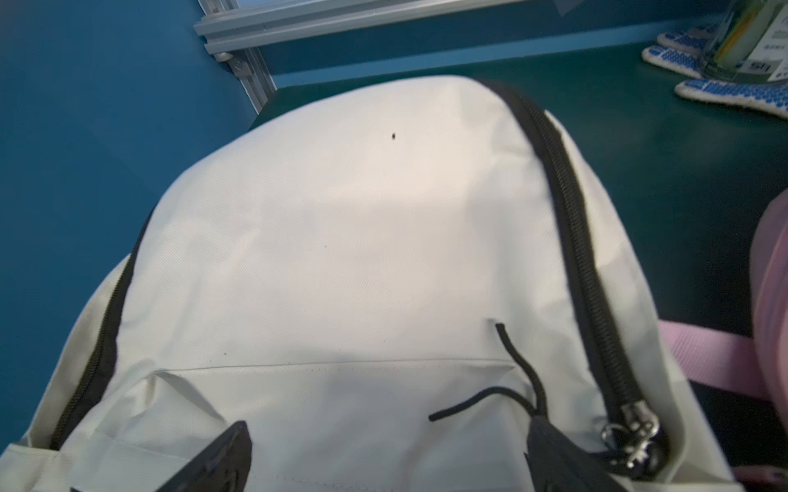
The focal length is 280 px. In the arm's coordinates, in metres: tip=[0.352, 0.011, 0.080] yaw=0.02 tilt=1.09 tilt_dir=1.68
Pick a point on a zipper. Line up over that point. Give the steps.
Zipper: at (99, 370)
Where the gripper would land: (409, 431)
Gap right in the image ≈ -0.197 m
Gap up in the image ≈ 0.035 m
Image right, in the arm's axes = (cos(yaw), sin(yaw)) = (cos(0.02), sin(0.02)) = (1.000, 0.020)
Image up, in the arm's axes = (-sin(yaw), cos(yaw)) = (-0.020, 1.000)
Move = gap right · image right + gap up · image up = -0.197 · (1.000, 0.020) + 0.035 · (-0.020, 1.000) = (-0.198, 0.031) m
Goal = tip + move = (0.352, 0.011) + (-0.198, 0.031) = (0.154, 0.042) m
Distance to move = √((-0.198)² + 0.031²) = 0.200 m
Lined up already (within 0.02 m)? 0.200 ≥ 0.02, so no
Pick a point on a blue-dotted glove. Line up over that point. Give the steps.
Blue-dotted glove: at (674, 55)
Where the gripper would land: (409, 431)
Gap right in the image ≈ 0.274 m
Gap up in the image ≈ 0.291 m
Image right, in the arm's axes = (cos(yaw), sin(yaw)) = (cos(0.02), sin(0.02)) = (1.000, 0.020)
Image up, in the arm's axes = (-sin(yaw), cos(yaw)) = (-0.020, 1.000)
Move = gap right · image right + gap up · image up = 0.274 · (1.000, 0.020) + 0.291 · (-0.020, 1.000) = (0.268, 0.296) m
Goal = tip + move = (0.352, 0.011) + (0.268, 0.296) = (0.620, 0.307) m
Distance to move = √(0.268² + 0.296²) = 0.399 m
Lined up already (within 0.02 m)? 0.399 ≥ 0.02, so no
